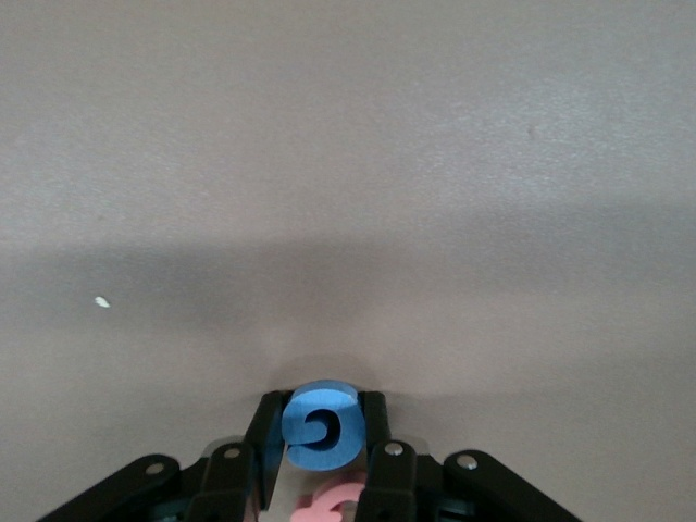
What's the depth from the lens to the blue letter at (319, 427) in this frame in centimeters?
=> around 14.7 centimeters
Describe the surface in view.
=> A plain, smooth greyish-beige surface
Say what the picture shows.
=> A black gripper holds a blue foam-like character shaped like a 9 or a g above a plain greyish surface, with part of a pink one visible below it and a small white speck off to the left.
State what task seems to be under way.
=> Picking up or moving foam-like characters
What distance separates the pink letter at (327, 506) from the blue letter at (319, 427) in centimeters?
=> around 3.2 centimeters
